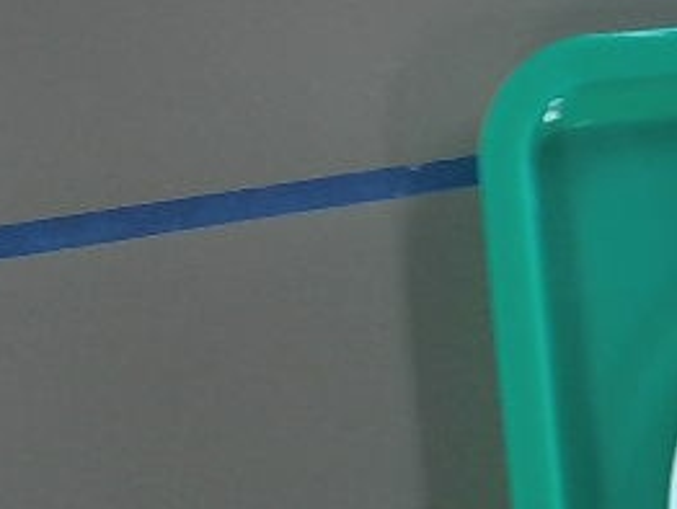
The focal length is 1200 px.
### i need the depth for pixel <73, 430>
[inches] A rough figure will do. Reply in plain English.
Estimated at 14 inches.

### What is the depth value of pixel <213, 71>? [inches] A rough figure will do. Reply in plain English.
Its depth is about 14 inches.

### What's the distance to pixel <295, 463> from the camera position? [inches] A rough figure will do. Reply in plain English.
Around 14 inches.

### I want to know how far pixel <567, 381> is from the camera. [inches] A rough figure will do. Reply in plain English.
It's about 14 inches away.

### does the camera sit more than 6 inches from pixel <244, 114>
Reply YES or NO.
YES

